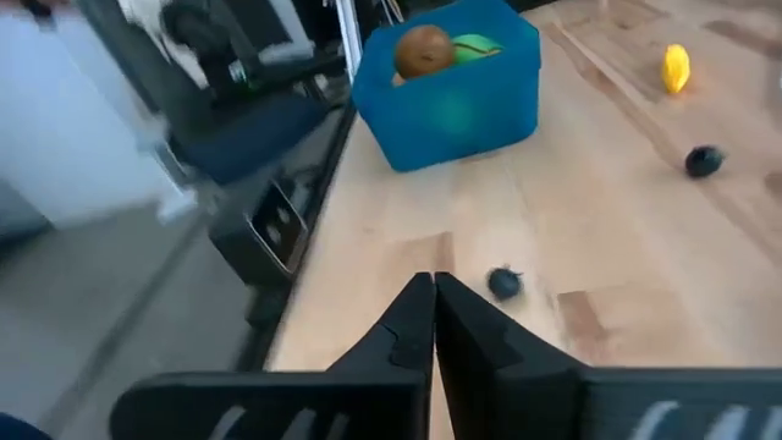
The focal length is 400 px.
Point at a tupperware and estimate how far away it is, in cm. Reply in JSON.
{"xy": [446, 84], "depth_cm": 24.7}
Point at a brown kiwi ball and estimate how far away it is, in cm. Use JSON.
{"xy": [424, 51], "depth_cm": 31.4}
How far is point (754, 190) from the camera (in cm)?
18.4
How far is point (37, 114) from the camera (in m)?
2.53
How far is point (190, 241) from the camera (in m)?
2.16
